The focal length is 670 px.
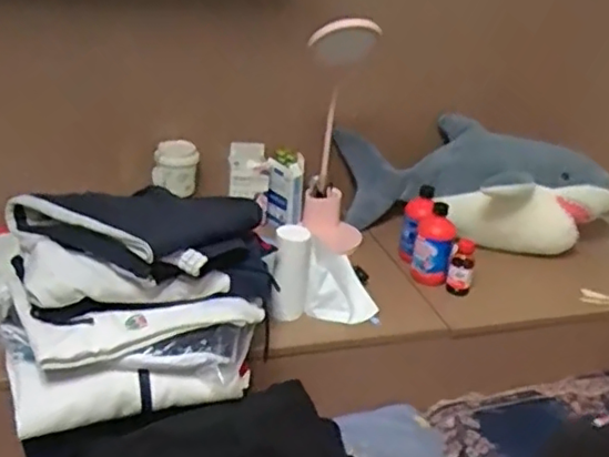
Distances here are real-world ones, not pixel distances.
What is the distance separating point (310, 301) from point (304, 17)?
68.4 centimetres

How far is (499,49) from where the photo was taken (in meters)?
1.607

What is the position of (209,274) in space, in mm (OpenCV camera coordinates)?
(-135, 65, 945)

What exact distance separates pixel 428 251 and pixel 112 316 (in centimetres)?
61.5

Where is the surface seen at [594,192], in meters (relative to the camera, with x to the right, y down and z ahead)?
(0.585, -0.073, 1.363)

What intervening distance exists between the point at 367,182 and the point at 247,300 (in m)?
0.630

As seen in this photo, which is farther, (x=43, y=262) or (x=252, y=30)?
(x=252, y=30)

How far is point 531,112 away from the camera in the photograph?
1.673 metres

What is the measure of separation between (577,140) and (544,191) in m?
0.443

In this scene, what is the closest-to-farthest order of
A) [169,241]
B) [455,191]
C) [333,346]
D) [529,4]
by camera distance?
[169,241], [333,346], [455,191], [529,4]

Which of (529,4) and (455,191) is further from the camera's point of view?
(529,4)

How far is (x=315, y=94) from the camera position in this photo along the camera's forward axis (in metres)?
1.734

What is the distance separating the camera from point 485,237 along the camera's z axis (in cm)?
137.5

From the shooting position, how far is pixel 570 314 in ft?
4.242

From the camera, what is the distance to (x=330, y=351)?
43.64 inches

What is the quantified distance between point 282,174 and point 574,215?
23.98 inches

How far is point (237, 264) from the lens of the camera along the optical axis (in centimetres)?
96.6

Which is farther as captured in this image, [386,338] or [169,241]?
[386,338]

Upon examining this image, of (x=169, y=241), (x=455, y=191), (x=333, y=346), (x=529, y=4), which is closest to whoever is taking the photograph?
(x=169, y=241)

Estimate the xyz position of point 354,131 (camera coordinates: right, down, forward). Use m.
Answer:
(0.108, -0.211, 1.458)

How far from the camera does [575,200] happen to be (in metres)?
1.376

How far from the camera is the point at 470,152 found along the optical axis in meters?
1.415

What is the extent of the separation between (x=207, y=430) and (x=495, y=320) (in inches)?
23.79
